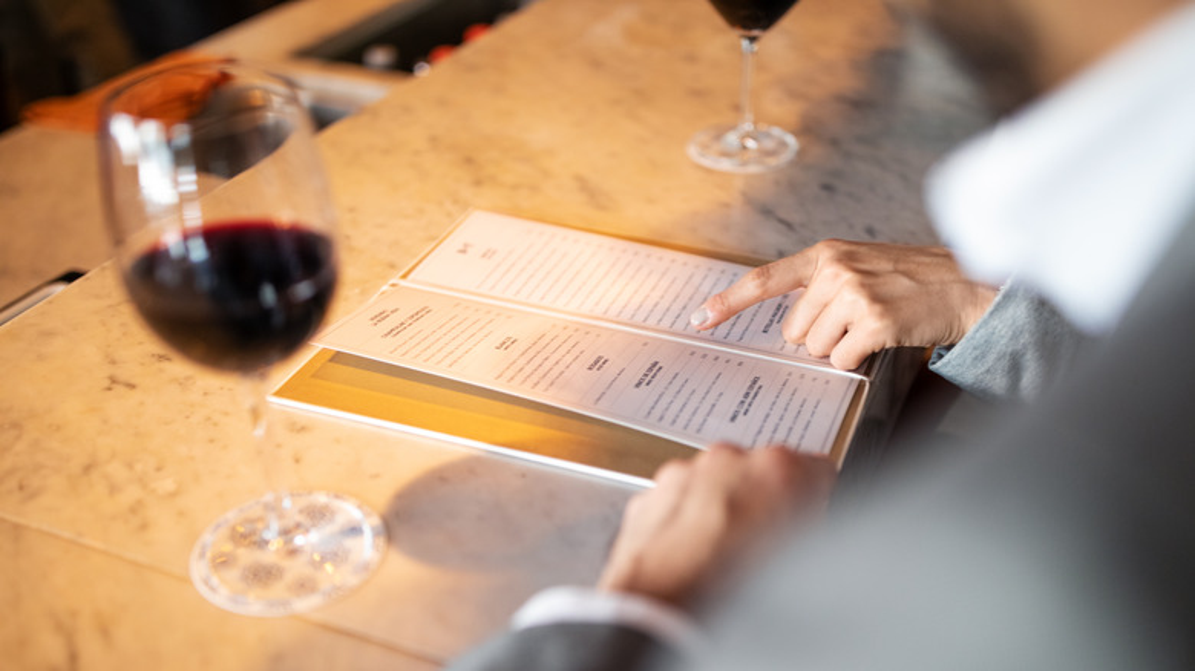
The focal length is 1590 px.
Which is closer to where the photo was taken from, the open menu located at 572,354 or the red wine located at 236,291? red wine
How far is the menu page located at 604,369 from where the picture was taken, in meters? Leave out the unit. 0.800
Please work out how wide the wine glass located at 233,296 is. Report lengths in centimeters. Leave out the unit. 8.0
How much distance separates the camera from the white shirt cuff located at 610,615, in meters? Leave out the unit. 0.620
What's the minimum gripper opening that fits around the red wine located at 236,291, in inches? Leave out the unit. 3.2
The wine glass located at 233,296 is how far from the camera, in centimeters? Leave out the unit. 63.1
